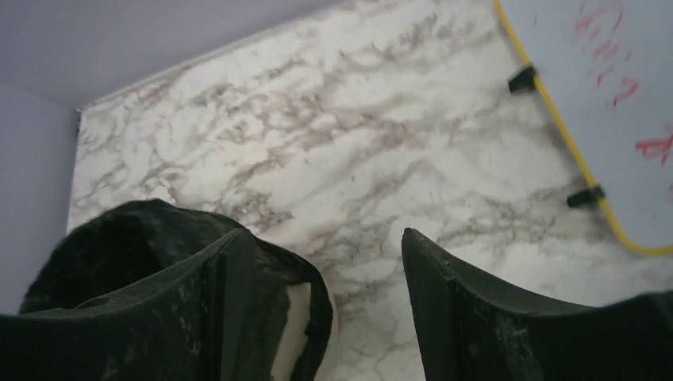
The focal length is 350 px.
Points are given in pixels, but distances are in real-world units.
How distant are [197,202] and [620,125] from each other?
1.886ft

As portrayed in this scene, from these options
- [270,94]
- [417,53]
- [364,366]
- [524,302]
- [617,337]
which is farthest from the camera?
[270,94]

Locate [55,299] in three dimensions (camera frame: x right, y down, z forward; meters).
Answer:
(-0.259, 0.098, 0.311)

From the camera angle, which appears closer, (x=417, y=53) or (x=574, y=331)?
(x=574, y=331)

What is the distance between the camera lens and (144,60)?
67.2 cm

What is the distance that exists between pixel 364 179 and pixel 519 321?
42.4 cm

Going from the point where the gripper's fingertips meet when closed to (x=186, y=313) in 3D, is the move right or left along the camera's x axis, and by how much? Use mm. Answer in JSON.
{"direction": "left", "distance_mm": 32}

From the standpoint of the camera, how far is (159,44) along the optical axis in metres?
0.63

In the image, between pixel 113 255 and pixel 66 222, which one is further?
pixel 66 222

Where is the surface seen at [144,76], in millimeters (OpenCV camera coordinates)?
(-404, -242, 711)

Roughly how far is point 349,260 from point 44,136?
76.1cm

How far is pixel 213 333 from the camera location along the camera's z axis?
101 mm

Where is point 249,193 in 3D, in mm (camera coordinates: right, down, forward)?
(-141, 1, 546)

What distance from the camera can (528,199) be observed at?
0.39m

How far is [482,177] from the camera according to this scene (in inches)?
16.30

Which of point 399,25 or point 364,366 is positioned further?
point 399,25

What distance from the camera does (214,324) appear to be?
0.10 m

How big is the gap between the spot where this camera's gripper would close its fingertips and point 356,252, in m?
0.32

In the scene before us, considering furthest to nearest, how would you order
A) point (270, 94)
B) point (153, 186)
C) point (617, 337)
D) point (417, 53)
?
1. point (153, 186)
2. point (270, 94)
3. point (417, 53)
4. point (617, 337)

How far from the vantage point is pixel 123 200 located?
663 mm

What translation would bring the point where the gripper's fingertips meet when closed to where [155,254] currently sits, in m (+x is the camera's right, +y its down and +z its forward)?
(-0.136, 0.029, 0.115)

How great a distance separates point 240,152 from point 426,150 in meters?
0.30

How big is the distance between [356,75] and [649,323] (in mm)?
515

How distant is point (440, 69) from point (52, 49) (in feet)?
2.26

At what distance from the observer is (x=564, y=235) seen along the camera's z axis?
14.52 inches

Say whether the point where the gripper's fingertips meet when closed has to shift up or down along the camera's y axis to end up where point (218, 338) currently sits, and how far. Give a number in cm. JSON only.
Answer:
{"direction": "down", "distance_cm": 2.6}

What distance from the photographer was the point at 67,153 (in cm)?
79.3
